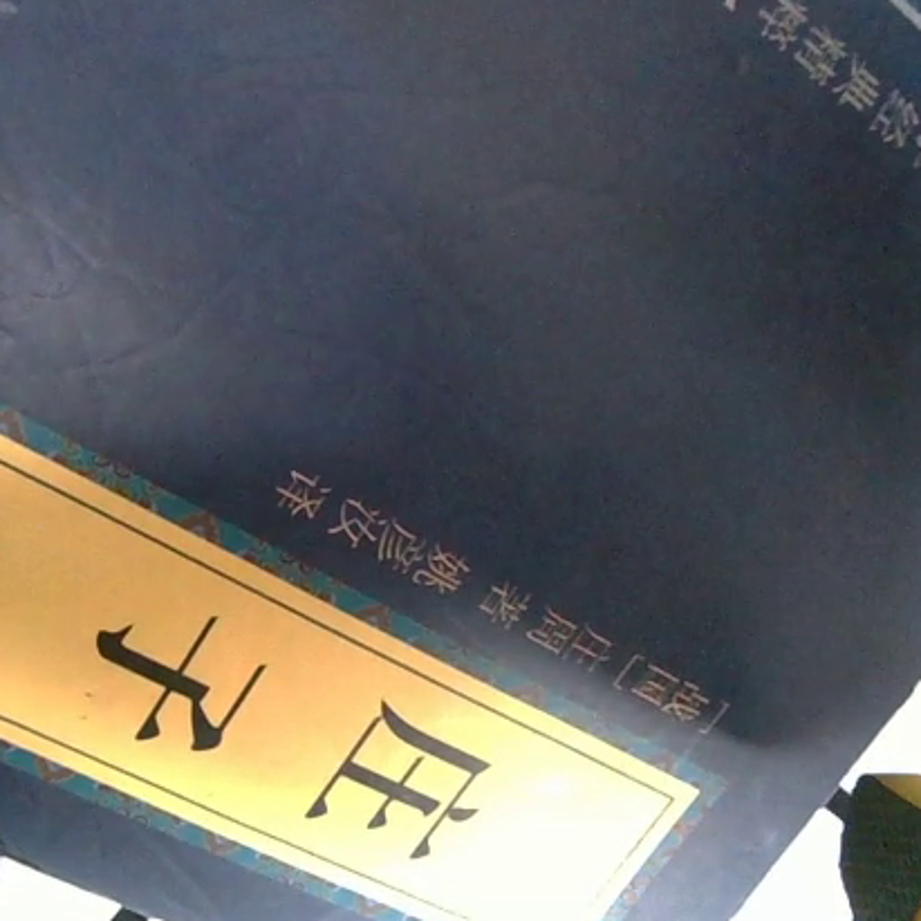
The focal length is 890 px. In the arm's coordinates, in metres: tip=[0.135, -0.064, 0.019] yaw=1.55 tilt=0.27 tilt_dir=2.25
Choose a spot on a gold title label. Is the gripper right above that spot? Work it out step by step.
Gold title label: pixel (249, 693)
Where the gripper would land: (400, 781)
Error right in the image ≈ -0.016 m
Error up in the image ≈ 0.013 m
Image right, in the arm's axes = (cos(yaw), sin(yaw)) = (cos(1.55), sin(1.55)) = (0.021, 1.000)
Image up, in the arm's axes = (-sin(yaw), cos(yaw)) = (-1.000, 0.021)
Move = error right × image right + error up × image up = -0.016 × (0.021, 1.000) + 0.013 × (-1.000, 0.021) = (-0.013, -0.016) m
Goal = tip + move = (0.135, -0.064) + (-0.013, -0.016) = (0.122, -0.080) m
Length of the move = √((-0.013)² + (-0.016)²) = 0.021 m
Lined up (within 0.02 m)? 0.021 ≥ 0.02, so no
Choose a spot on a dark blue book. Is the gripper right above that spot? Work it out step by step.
Dark blue book: pixel (426, 332)
Where the gripper would land: (400, 781)
Error right in the image ≈ 0.003 m
Error up in the image ≈ 0.050 m
Image right, in the arm's axes = (cos(yaw), sin(yaw)) = (cos(1.55), sin(1.55)) = (0.021, 1.000)
Image up, in the arm's axes = (-sin(yaw), cos(yaw)) = (-1.000, 0.021)
Move = error right × image right + error up × image up = 0.003 × (0.021, 1.000) + 0.050 × (-1.000, 0.021) = (-0.050, 0.004) m
Goal = tip + move = (0.135, -0.064) + (-0.050, 0.004) = (0.085, -0.060) m
Length of the move = √((-0.050)² + 0.004²) = 0.050 m
Lined up (within 0.02 m)? 0.050 ≥ 0.02, so no
